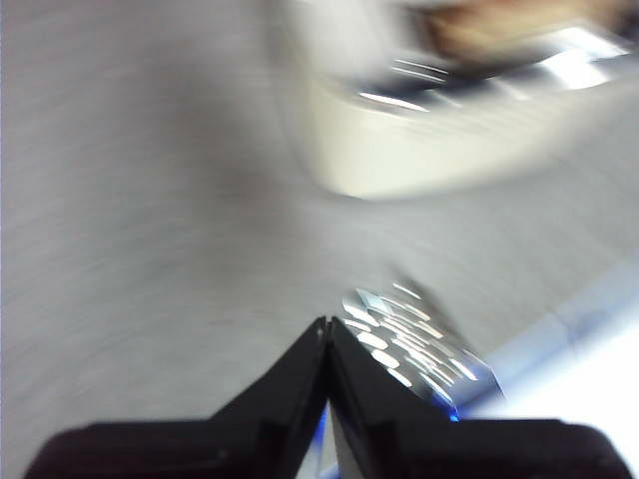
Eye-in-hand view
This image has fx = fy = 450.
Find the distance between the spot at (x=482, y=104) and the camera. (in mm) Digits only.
276
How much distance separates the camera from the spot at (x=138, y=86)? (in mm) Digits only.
453
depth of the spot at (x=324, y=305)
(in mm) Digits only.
416
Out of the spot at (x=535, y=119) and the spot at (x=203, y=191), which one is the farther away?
spot at (x=203, y=191)
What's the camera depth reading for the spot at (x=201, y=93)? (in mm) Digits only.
458
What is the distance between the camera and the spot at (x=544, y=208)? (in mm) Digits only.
465
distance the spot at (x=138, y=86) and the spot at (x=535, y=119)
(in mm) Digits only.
366
